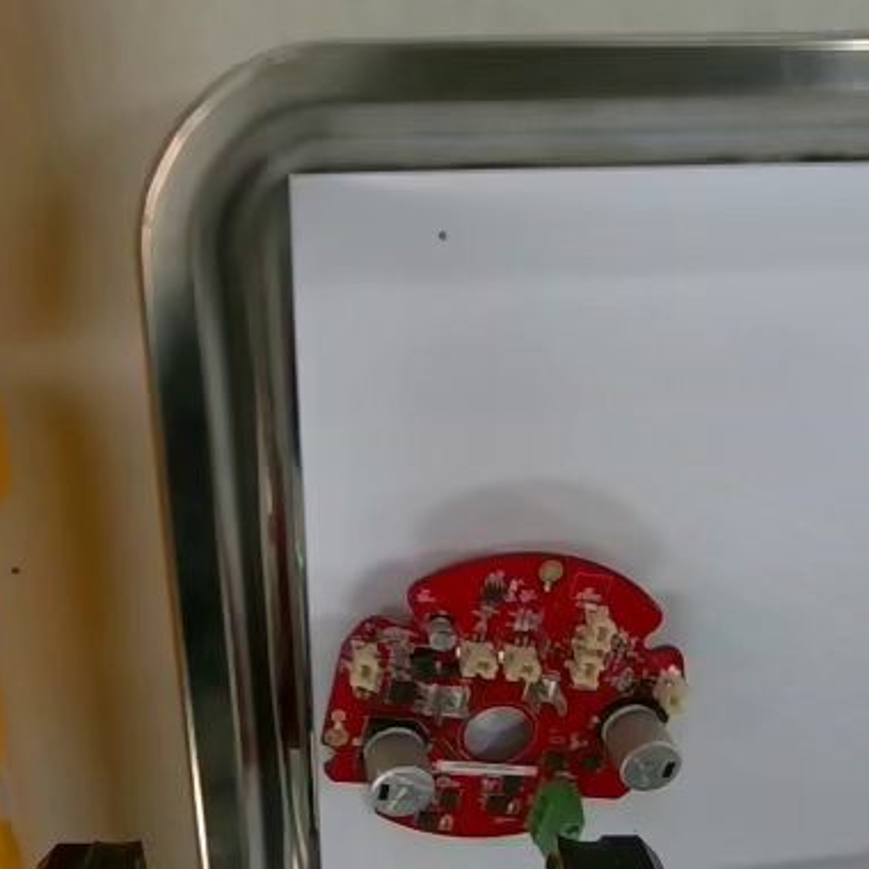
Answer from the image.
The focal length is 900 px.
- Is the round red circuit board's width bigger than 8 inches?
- No.
